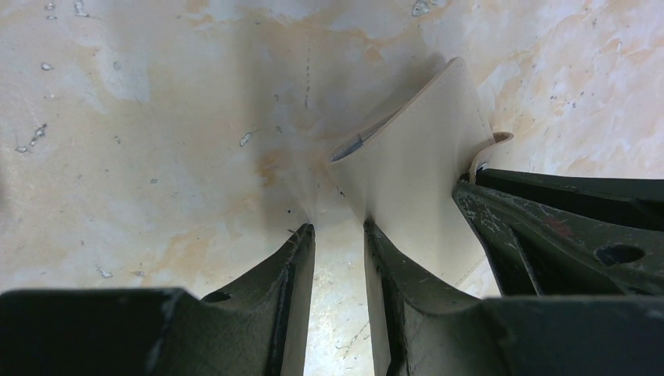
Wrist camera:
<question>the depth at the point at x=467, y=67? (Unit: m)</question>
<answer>0.149 meters</answer>
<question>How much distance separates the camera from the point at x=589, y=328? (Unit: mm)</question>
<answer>31 millimeters</answer>
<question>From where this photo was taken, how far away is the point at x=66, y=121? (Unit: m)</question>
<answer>0.102 meters</answer>
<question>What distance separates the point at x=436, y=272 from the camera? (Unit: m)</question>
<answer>0.179 meters</answer>
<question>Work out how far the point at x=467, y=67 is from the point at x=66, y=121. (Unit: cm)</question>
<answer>15.2 centimeters</answer>
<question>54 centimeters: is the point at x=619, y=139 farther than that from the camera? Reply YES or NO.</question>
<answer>NO</answer>
